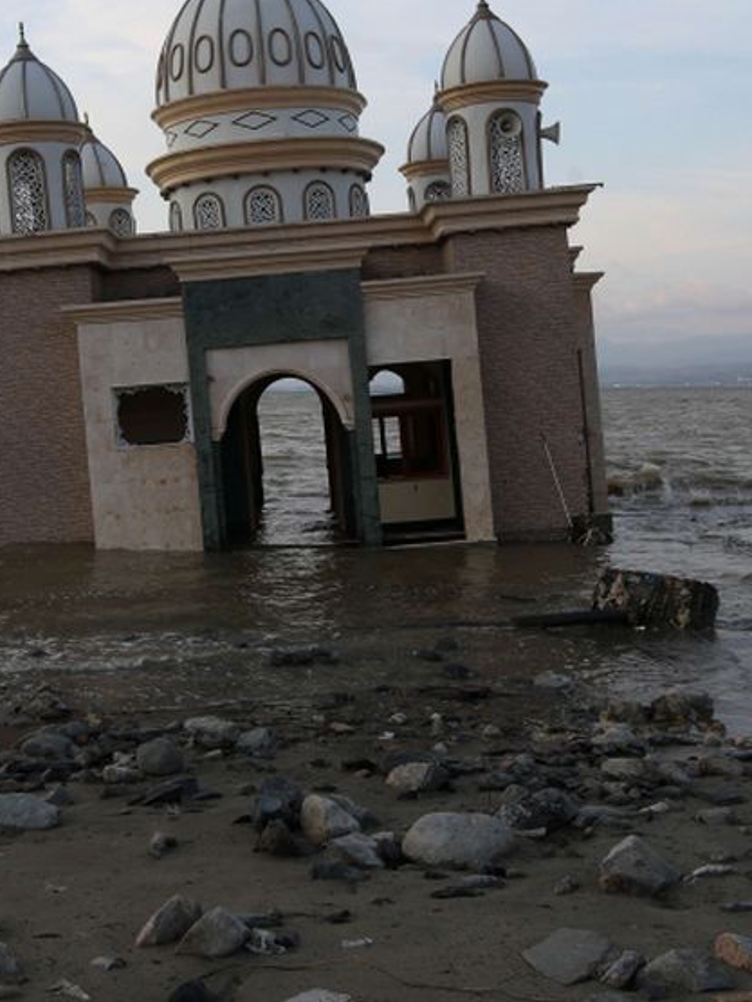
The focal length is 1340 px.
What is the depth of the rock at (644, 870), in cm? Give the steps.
Edges: (597, 871), (679, 871)
True span ~ 34.9 cm
Span in pixels = 679 - 597 = 82 px
Depth = focal length * true span / span in pixels = 1340 * 34.9 / 82 = 570.3 cm
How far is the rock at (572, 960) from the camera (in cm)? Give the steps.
Edges: (522, 956), (609, 956)
True span ~ 32.5 cm
Span in pixels = 609 - 522 = 87 px
Depth = focal length * true span / span in pixels = 1340 * 32.5 / 87 = 500.6 cm
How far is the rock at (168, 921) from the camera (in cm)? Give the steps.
Edges: (182, 895), (140, 948)
True span ~ 26.9 cm
Span in pixels = sqrt((182 - 140)**2 + (948 - 895)**2) = 68 px
Depth = focal length * true span / span in pixels = 1340 * 26.9 / 68 = 530.1 cm
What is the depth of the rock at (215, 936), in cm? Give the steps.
Edges: (181, 939), (248, 939)
True span ~ 25.7 cm
Span in pixels = 248 - 181 = 67 px
Depth = focal length * true span / span in pixels = 1340 * 25.7 / 67 = 514.0 cm
